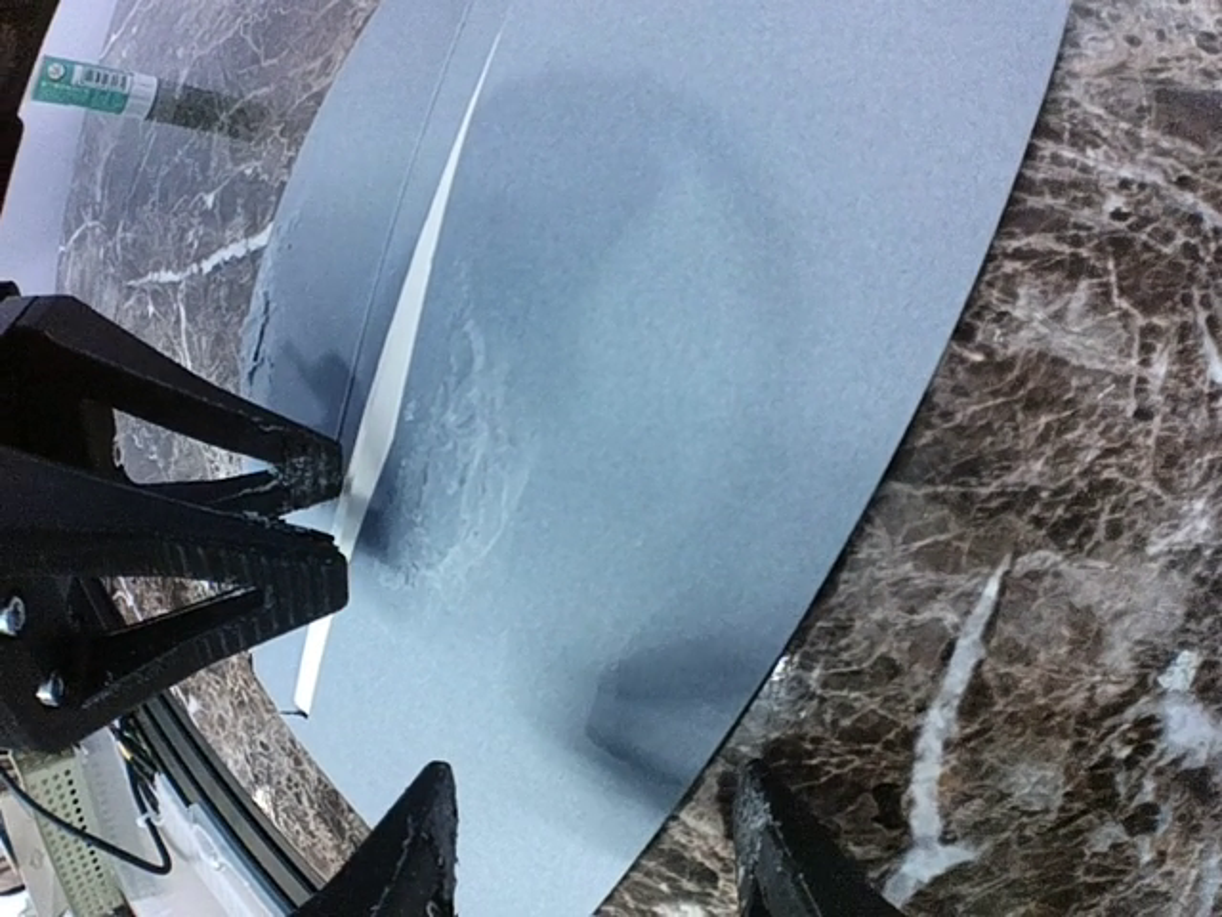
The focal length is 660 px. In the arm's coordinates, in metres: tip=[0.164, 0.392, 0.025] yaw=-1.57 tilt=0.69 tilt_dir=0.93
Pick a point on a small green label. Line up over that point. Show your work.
Small green label: at (92, 86)
Spot straight below the gripper: (641, 756)
Gap right in the picture ≈ -0.276 m
Gap up in the picture ≈ 0.226 m
Picture right, in the arm's axes = (cos(yaw), sin(yaw)) = (cos(-1.57), sin(-1.57)) = (0.001, -1.000)
Picture up, in the arm's axes = (-sin(yaw), cos(yaw)) = (1.000, 0.001)
Move = gap right × picture right + gap up × picture up = -0.276 × (0.001, -1.000) + 0.226 × (1.000, 0.001) = (0.226, 0.276) m
Goal = tip + move = (0.164, 0.392) + (0.226, 0.276) = (0.390, 0.668) m
Distance to move = √(0.226² + 0.276²) = 0.357 m
Lined up already (within 0.02 m)? 0.357 ≥ 0.02, so no
